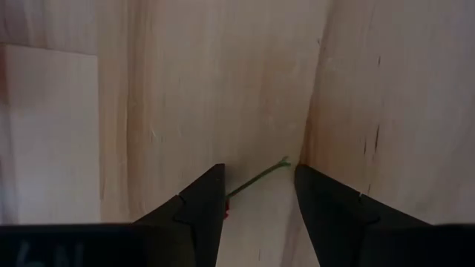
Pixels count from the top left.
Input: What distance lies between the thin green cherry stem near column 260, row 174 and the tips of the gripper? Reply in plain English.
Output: Something like 3 millimeters.
